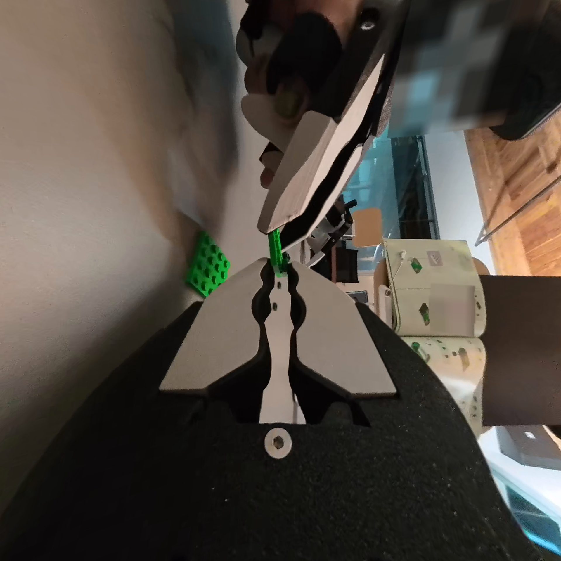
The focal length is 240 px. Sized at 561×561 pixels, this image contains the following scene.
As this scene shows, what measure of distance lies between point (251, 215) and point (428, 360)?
381 mm

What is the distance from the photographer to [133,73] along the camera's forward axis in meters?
0.08

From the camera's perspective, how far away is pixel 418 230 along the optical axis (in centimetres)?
420.8

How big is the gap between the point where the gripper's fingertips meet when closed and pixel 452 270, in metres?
0.46

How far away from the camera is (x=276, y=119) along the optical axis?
0.12 metres

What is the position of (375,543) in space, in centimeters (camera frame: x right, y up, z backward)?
(1.5, -4.2, -3.8)

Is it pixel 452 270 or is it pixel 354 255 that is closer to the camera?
pixel 452 270

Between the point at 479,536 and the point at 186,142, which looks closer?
the point at 479,536

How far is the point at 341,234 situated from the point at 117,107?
50.9cm

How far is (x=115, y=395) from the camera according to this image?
0.202ft

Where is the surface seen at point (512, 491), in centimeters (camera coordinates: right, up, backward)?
(230.1, -208.9, -233.6)

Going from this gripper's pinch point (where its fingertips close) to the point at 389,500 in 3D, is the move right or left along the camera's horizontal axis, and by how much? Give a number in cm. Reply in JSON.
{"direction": "right", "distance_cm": 1.9}

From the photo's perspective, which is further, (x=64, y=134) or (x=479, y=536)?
(x=64, y=134)

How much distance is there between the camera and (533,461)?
253.2 centimetres

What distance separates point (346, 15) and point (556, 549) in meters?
4.02

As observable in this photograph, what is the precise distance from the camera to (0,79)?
49mm

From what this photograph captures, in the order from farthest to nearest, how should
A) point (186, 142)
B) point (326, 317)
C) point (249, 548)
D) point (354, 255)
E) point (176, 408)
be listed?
1. point (354, 255)
2. point (186, 142)
3. point (326, 317)
4. point (176, 408)
5. point (249, 548)

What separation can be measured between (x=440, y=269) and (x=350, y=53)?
0.46 meters

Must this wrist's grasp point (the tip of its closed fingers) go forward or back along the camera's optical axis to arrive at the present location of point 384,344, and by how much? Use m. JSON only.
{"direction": "back", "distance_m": 0.067}

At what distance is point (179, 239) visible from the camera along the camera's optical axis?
0.345 feet

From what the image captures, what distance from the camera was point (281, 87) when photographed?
0.11 meters

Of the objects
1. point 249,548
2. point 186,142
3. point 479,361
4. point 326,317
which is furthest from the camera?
point 479,361

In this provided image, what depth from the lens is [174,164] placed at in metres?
0.10

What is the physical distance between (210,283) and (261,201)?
123 mm

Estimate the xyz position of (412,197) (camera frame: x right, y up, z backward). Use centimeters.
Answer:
(247.5, 154.5, -440.7)

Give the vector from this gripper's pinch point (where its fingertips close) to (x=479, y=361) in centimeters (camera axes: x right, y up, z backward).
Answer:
(36.1, -15.7, -28.3)

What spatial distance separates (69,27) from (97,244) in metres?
0.06
